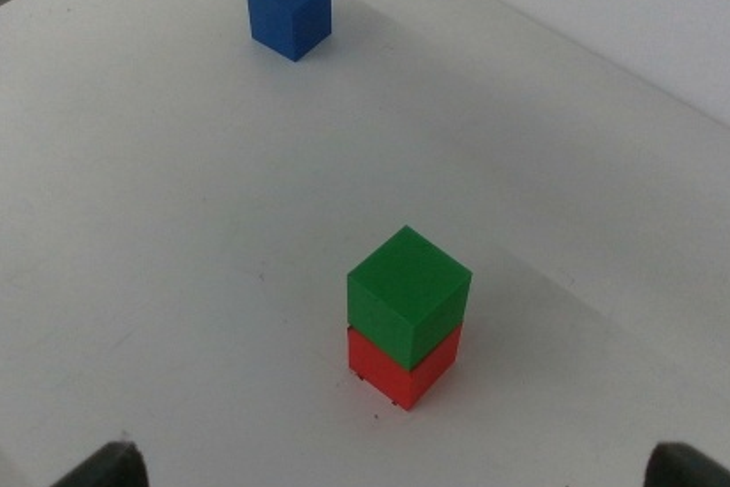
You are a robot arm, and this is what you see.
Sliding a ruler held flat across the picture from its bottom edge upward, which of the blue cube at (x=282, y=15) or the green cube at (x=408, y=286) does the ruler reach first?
The green cube
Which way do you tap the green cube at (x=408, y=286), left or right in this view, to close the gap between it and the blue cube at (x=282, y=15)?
Left
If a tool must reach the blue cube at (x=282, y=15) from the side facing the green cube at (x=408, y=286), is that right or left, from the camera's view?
Right
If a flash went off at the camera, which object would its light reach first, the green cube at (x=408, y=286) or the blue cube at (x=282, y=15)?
The green cube
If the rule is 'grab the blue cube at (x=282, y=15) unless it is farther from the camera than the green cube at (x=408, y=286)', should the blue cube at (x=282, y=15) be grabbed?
No
